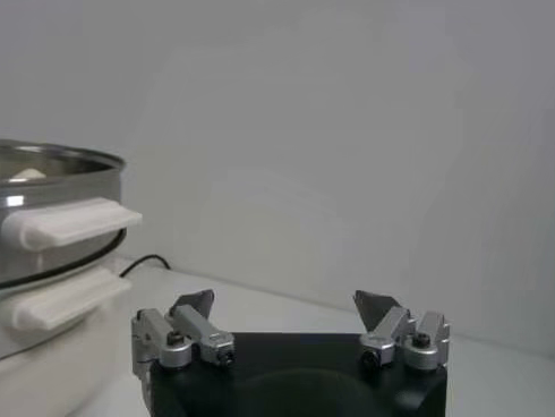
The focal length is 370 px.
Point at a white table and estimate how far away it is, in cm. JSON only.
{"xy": [492, 364], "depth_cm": 48.6}
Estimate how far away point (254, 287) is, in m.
0.626
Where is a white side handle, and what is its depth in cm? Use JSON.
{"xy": [69, 222], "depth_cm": 24.8}
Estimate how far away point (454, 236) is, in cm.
51.7
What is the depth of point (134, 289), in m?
0.586
